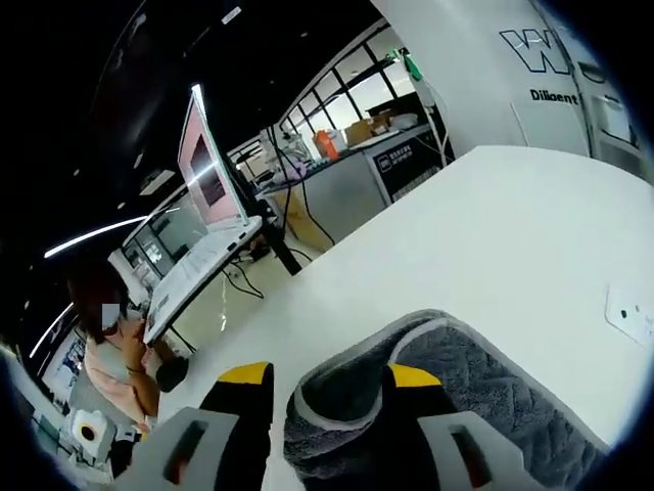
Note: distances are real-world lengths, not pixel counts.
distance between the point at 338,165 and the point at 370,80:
2.49 m
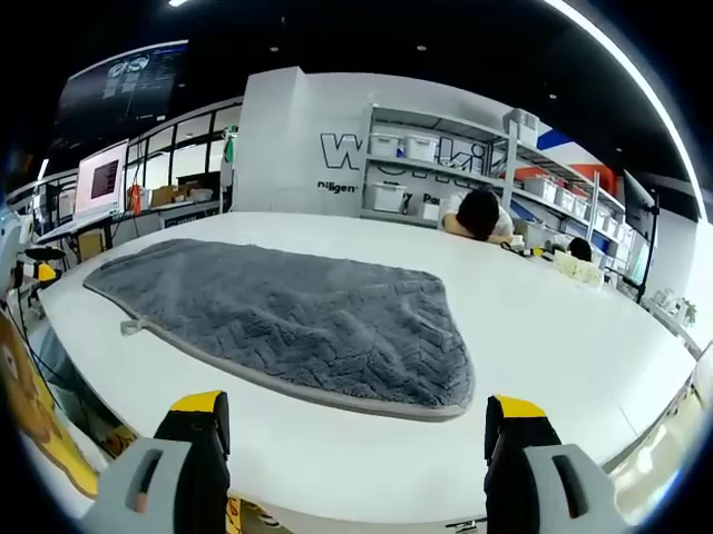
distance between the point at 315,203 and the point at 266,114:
1.39 m
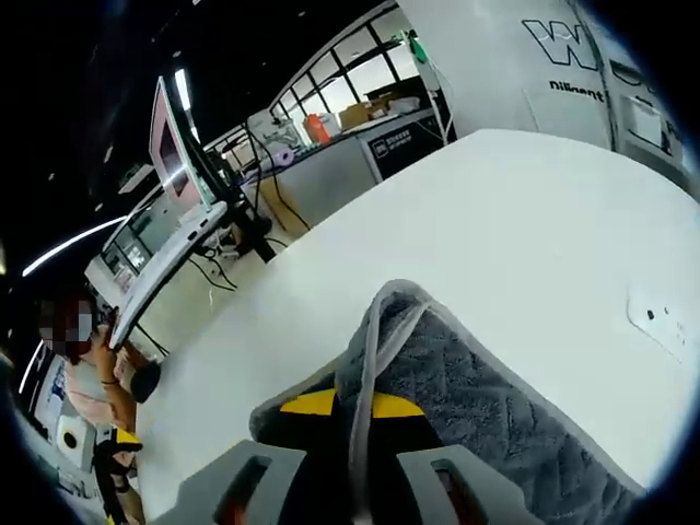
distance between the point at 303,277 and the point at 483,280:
0.22 m
